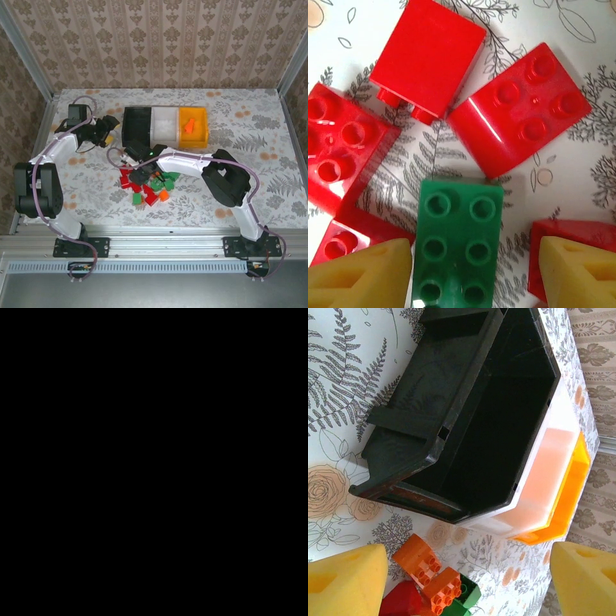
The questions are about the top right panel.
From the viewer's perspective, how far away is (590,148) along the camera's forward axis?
0.359ft

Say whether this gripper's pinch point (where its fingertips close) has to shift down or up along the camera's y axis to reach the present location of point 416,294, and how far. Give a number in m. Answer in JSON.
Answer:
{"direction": "down", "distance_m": 0.018}

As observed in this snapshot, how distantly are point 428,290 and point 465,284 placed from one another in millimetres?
15

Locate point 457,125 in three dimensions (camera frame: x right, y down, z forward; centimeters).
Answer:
(-0.2, -1.2, 10.3)

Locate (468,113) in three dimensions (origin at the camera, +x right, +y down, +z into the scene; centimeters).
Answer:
(0.3, -1.5, 9.6)

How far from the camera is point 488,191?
0.093 meters

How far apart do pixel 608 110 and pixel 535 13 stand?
54 millimetres

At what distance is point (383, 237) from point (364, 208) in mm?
19

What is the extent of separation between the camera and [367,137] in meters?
0.091

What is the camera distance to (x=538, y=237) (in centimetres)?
10.4

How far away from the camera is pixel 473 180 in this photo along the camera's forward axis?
0.105 metres

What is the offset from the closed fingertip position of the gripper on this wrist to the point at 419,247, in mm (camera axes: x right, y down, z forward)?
(-21, 0, 2)

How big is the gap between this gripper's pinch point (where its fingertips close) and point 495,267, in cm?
1.1

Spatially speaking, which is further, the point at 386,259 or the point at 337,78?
the point at 337,78

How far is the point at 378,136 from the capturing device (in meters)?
0.093

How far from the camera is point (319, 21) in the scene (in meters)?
0.111

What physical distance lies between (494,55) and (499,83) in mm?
24

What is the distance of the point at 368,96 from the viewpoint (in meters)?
0.112

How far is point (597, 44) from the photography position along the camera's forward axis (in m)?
0.107

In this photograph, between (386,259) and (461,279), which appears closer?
(386,259)

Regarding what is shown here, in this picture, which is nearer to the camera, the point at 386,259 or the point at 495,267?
the point at 386,259

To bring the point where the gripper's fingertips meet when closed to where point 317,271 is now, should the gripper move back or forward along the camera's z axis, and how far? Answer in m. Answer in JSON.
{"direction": "back", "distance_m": 0.024}

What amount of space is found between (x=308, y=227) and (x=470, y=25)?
112 mm

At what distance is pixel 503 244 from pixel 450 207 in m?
0.038

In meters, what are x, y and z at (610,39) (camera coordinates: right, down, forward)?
(0.066, -0.051, 0.107)
